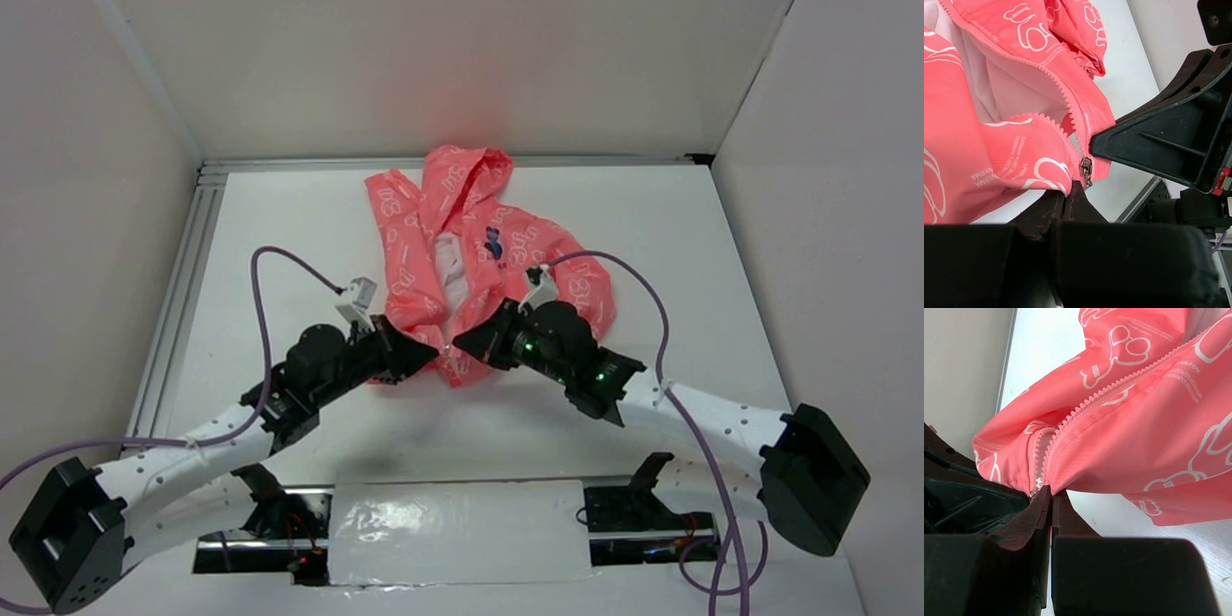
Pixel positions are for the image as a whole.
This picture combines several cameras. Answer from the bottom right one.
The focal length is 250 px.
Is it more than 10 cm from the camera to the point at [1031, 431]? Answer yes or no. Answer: yes
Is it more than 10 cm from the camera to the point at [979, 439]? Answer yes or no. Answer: yes
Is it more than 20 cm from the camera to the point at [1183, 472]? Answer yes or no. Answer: no
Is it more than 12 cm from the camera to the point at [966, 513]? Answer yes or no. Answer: yes
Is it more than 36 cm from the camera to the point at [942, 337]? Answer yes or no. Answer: yes
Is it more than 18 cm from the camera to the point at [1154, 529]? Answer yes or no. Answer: yes
